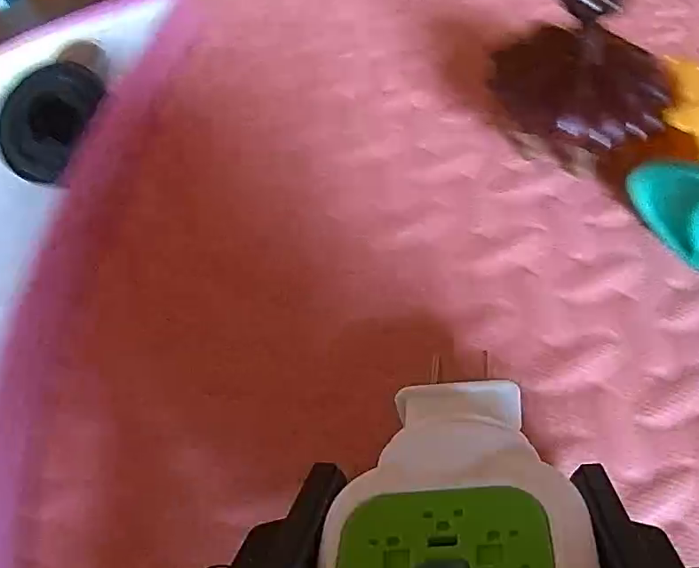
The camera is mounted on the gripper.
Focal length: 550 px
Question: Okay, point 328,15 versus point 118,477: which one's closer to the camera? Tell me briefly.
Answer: Point 118,477 is closer to the camera.

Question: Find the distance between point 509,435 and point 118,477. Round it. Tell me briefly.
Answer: Around 12 centimeters.

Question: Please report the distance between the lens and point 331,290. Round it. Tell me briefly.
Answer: Roughly 17 centimeters.

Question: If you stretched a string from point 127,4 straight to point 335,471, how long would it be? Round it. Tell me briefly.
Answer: They're about 30 centimeters apart.

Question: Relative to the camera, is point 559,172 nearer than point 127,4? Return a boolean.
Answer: true

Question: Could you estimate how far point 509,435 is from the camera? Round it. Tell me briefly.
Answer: That's 10 centimeters.

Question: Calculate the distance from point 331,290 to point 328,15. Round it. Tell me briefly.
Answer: 17 centimeters

